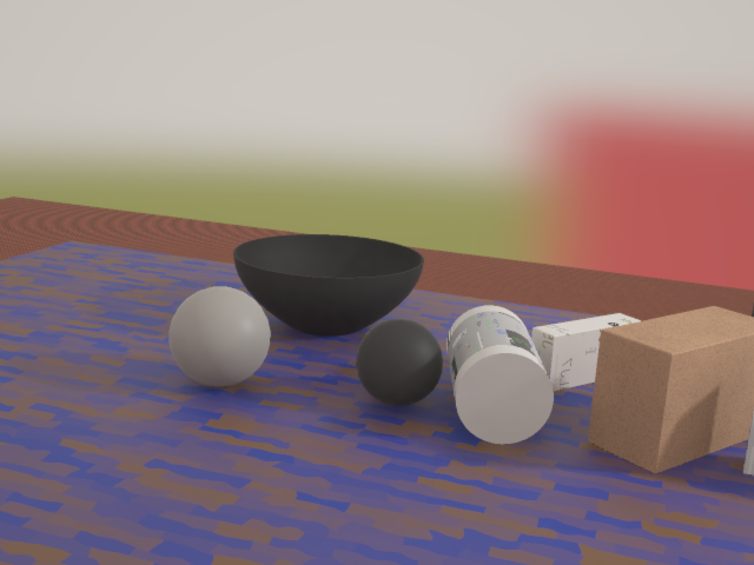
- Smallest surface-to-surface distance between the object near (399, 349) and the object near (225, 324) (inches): 2.4
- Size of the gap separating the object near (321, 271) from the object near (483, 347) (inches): 2.2
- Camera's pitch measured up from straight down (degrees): 75
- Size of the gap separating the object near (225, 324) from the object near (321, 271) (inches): 2.0
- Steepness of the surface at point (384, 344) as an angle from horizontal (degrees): 50
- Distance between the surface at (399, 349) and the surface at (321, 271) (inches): 10.1
